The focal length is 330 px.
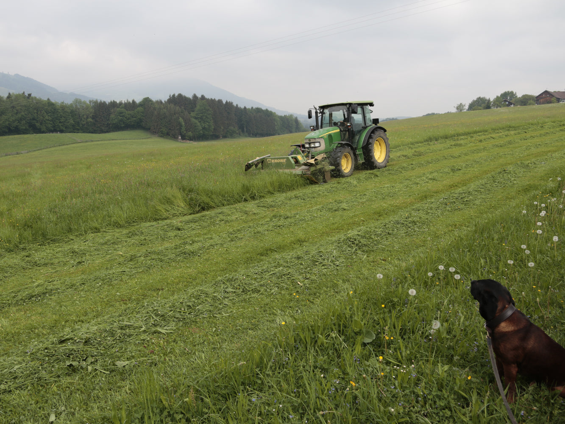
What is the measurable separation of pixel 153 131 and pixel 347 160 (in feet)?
231

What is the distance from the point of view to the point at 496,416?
76.5 inches

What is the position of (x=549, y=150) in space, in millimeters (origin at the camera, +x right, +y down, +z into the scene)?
(9348, -2150, 11963)

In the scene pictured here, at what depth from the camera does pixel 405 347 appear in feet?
8.45

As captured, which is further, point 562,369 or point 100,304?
point 100,304

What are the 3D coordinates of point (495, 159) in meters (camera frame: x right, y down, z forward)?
(7.24, -1.78, 11.55)

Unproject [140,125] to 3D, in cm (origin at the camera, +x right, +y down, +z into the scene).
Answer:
(-3377, -2044, 7819)

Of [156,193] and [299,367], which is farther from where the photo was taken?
[156,193]

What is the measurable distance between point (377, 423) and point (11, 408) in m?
2.78

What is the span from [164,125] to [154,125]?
10.7 feet

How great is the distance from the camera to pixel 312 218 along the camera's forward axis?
23.0ft

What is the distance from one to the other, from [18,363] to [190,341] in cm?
157

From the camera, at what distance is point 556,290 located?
122 inches

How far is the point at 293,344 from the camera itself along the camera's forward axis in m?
2.62

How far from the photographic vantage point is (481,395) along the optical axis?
84.2 inches

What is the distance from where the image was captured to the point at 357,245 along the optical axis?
530 centimetres

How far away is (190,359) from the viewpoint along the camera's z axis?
2.88 m

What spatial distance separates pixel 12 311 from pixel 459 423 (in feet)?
16.3

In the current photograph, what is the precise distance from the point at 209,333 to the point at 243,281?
1096 millimetres

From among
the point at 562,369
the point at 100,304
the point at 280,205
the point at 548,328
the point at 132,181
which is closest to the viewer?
the point at 562,369

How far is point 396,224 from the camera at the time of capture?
6100mm

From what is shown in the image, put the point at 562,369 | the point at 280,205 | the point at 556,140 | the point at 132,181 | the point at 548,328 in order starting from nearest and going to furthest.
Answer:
the point at 562,369, the point at 548,328, the point at 280,205, the point at 132,181, the point at 556,140
